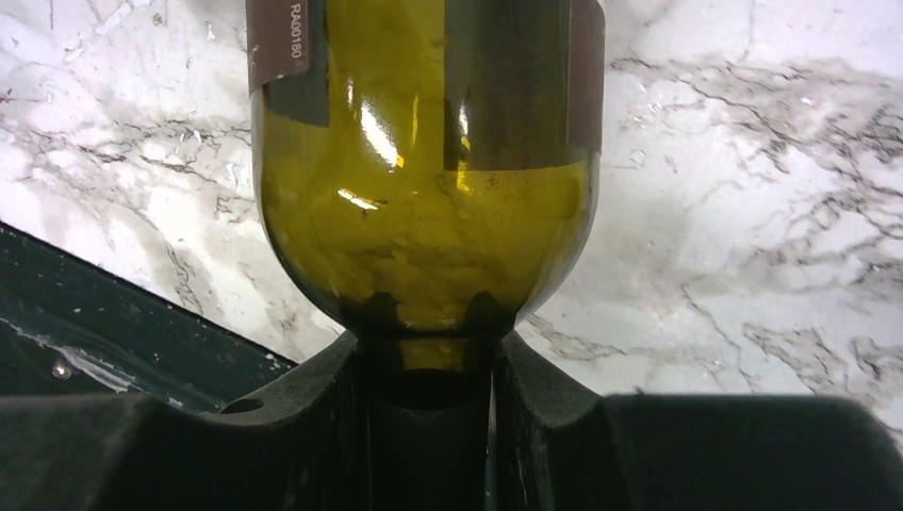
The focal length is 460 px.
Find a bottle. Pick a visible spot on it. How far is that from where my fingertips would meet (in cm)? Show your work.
Where the fingertips would meet: at (437, 317), depth ≈ 14.9 cm
Bottle: at (427, 98), depth ≈ 8.4 cm
Forward = object depth − fingertip depth = 8.4 − 14.9 = -6.5 cm
Right of the fingertips ≈ 0.0 cm
Down from the fingertips ≈ -4.8 cm
Total distance = √(forward² + right² + down²) = √((-6.5)² + 0.0² + (-4.8)²) = 8.1 cm
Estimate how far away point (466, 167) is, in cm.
8.7
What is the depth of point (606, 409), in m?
0.040
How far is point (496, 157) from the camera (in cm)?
8.7
